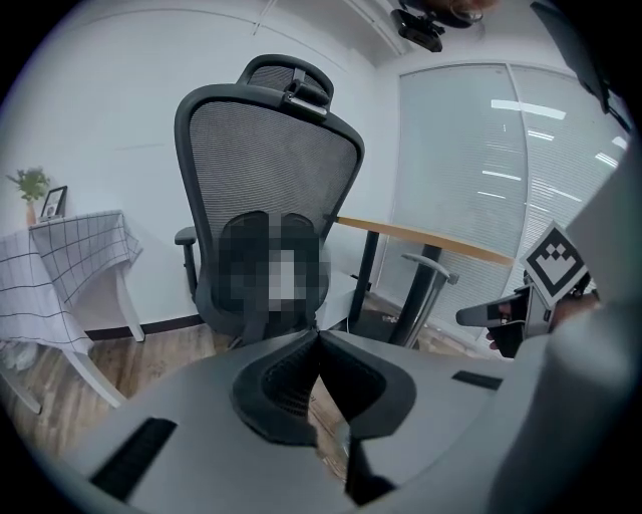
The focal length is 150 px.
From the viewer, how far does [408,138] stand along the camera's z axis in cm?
103.4

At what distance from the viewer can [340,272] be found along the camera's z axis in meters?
1.31

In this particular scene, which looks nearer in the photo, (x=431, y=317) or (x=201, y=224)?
(x=201, y=224)

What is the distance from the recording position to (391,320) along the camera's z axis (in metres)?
1.13

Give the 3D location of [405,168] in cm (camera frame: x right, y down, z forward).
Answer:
(77.2, -80.6, 112.7)

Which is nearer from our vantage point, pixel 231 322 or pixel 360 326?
pixel 231 322

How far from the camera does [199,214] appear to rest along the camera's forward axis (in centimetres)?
28.6

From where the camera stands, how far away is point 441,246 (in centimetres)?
30.4

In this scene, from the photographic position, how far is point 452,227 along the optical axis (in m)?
0.92

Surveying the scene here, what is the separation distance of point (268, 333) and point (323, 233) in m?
0.38

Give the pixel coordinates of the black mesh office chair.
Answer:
(270, 202)

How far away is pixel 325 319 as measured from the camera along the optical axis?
0.90 meters

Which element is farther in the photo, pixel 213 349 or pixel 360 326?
pixel 360 326

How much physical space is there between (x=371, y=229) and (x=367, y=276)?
0.63 meters

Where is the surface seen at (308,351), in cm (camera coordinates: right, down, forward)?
(-0.7, 6.2, 9.0)

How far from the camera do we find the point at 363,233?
1.44 meters

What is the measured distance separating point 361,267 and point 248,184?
83.0 cm

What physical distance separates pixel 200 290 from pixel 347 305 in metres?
0.91
